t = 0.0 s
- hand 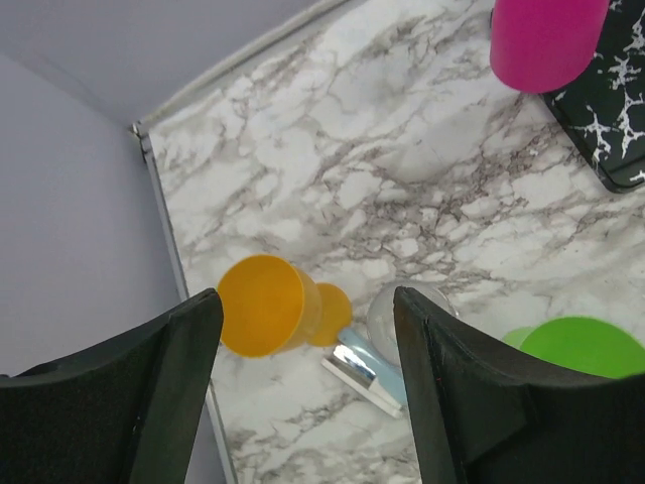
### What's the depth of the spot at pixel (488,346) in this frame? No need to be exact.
0.09 metres

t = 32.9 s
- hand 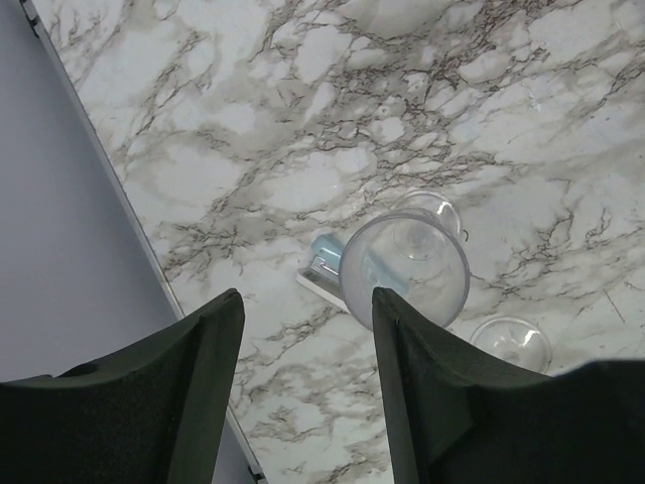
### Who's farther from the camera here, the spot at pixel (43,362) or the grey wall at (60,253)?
The grey wall at (60,253)

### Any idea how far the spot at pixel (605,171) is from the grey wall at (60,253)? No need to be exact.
0.50 metres

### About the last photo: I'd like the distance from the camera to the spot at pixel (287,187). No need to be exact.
0.39 metres

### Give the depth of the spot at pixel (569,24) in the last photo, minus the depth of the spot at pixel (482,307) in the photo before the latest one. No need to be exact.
-0.11 metres

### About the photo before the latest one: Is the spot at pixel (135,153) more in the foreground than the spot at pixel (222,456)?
No

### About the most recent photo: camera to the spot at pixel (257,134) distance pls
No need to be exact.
0.39 metres

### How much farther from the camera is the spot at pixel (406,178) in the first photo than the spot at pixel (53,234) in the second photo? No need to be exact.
0.08 metres

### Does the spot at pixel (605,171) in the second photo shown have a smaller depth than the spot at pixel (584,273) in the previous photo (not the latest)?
Yes

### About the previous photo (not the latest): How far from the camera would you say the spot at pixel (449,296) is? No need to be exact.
0.43 metres

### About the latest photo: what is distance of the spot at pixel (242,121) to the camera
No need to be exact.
0.39 metres

